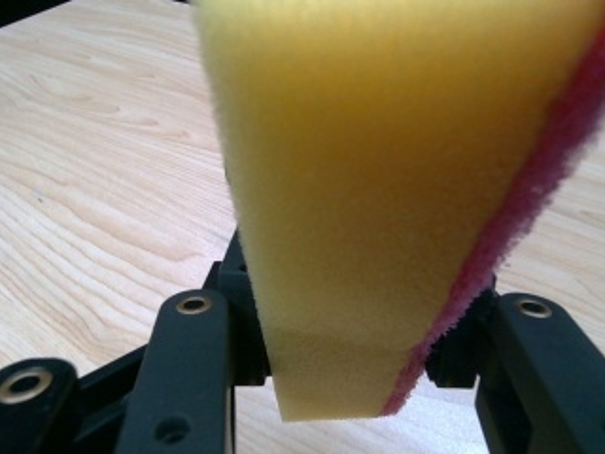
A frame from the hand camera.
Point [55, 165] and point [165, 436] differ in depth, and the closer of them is point [165, 436].
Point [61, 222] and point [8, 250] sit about 3.6 cm from each other.
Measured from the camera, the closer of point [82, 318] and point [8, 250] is point [82, 318].
